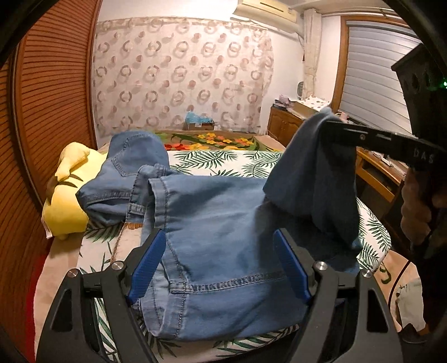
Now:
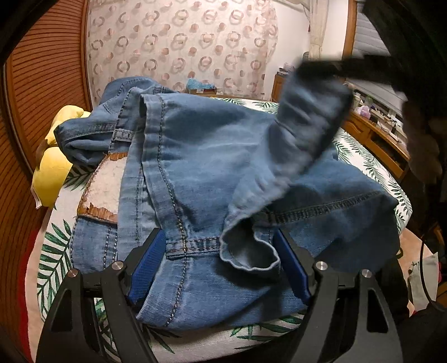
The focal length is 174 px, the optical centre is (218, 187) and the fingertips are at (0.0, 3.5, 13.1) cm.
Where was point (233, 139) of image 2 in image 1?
[221, 208]
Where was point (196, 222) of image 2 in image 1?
[193, 275]
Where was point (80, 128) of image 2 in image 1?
[98, 194]
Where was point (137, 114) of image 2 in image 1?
[146, 192]
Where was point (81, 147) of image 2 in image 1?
[101, 210]
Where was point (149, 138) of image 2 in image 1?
[157, 220]
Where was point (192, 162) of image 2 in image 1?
[189, 231]
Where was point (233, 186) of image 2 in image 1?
[219, 250]
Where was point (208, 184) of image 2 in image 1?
[200, 250]
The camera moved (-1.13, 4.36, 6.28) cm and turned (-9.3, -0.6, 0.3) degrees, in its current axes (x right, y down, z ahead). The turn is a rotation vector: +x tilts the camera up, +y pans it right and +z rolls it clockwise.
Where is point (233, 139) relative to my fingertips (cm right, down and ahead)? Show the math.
Same point in image 1: (221, 208)
Lens distortion: small
Without the rotation = (221, 208) rotated by (9.3, 0.6, -0.3) degrees = (223, 180)
Shift in y = 180 − 139 = 41 px
Pixels from centre = 180 − 187 = -7 px
Depth = (focal length × move down − pixels from centre × move ahead) / shift = (174 × 4.36 − (-7) × 6.28) / 41 = (758.64 − (-43.96)) / 41 = 802.6 / 41 = 19.6 cm
Right of the camera ≈ 1.7 cm
Down from the camera ≈ -5.6 cm
From the fingertips = (right, down, depth) − fingertips = (1.7, -5.6, 19.6) − (0.0, 3.5, 13.1) = (1.7, -9.1, 6.5) cm
Is that point where the fingertips would close? no
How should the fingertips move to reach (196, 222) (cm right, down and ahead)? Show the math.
Same point in image 1: (193, 275)
Lens distortion: too large to triangulate
Depth ≈ 11.2 cm
Right of the camera = (x − centre x) × depth / focal length = (196 − 218) × 11.2 / 174 = -1.4 cm
Down from the camera = (y − centre y) × depth / focal length = (222 − 187) × 11.2 / 174 = 2.3 cm
From the fingertips = (right, down, depth) − fingertips = (-1.4, 2.3, 11.2) − (0.0, 3.5, 13.1) = (-1.4, -1.2, -1.9) cm
Is that point where the fingertips would close? maybe
